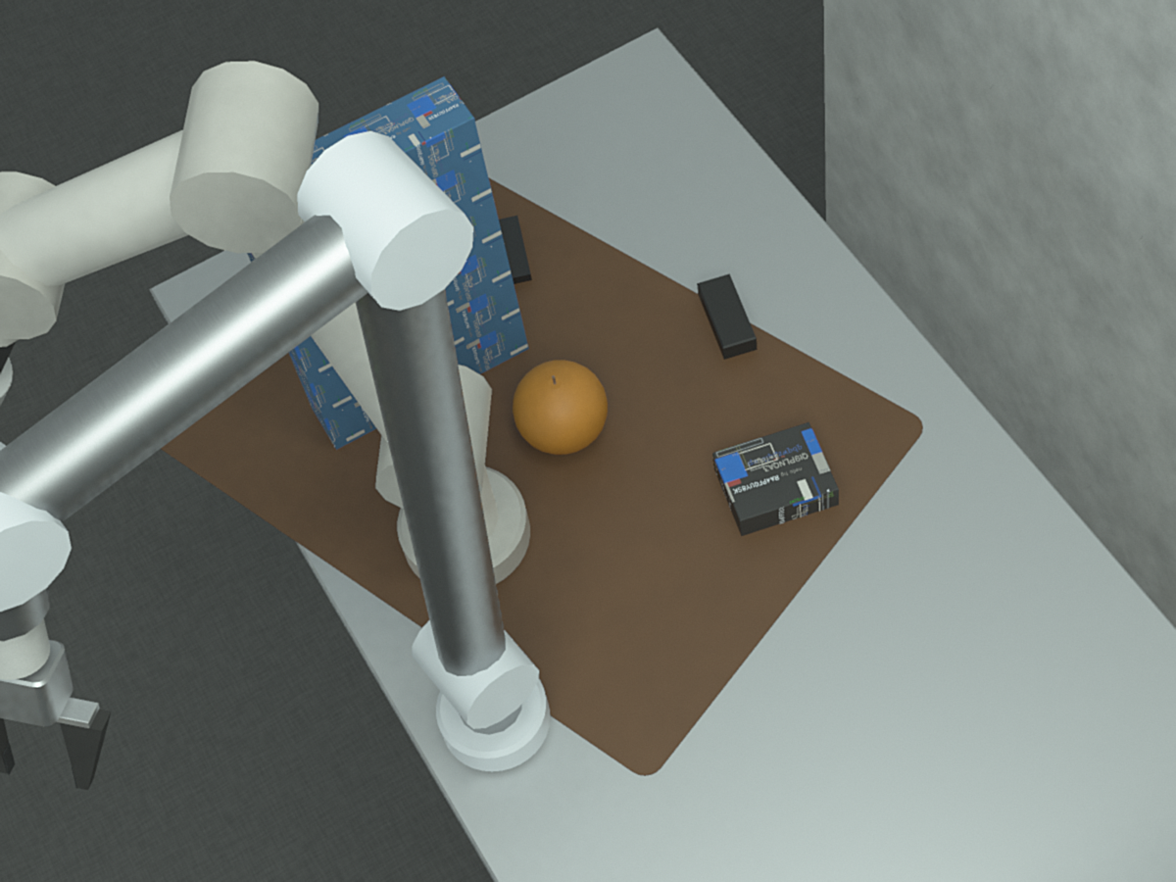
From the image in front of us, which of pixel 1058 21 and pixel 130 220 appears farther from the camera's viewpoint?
pixel 1058 21

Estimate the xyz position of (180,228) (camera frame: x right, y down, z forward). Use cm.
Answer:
(-27.2, -14.2, 132.5)

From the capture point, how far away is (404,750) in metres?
2.59

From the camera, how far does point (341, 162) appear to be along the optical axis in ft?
3.55

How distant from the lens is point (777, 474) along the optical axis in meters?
1.68

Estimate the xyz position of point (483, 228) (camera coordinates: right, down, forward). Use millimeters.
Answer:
(-87, -177, 1652)

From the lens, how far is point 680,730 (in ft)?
5.25

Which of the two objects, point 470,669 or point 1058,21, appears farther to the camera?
point 1058,21

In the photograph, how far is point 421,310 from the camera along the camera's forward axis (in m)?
1.13

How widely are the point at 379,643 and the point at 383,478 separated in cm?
19.1

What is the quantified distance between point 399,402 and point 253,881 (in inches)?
57.98

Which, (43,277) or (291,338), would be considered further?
(43,277)

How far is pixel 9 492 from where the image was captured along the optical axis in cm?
107.1

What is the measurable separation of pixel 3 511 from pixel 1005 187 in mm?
1196

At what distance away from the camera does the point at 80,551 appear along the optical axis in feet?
9.20

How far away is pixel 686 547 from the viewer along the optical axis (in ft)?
5.54

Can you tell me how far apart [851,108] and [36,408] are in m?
1.37

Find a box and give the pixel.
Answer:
[775,478]
